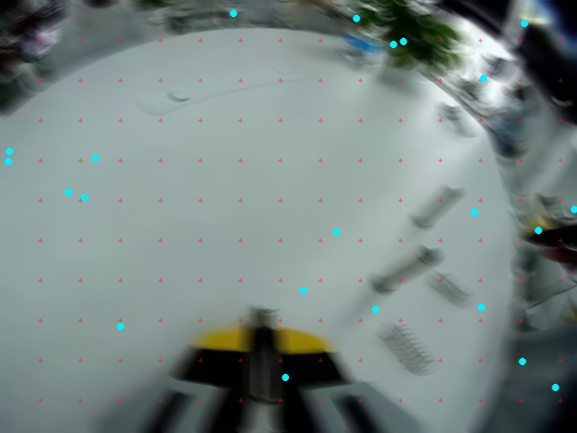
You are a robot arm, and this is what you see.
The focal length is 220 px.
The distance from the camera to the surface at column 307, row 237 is 6.9 in.
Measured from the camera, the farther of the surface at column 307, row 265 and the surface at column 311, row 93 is the surface at column 311, row 93.
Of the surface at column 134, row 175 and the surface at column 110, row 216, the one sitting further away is the surface at column 134, row 175.
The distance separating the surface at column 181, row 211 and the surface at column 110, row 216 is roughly 2.6 in.
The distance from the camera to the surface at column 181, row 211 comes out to 6.4 in.
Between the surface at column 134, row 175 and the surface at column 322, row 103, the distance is 11.4 in.
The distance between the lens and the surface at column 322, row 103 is 12.8 in.
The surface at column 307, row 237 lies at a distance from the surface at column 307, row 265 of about 1.0 in.
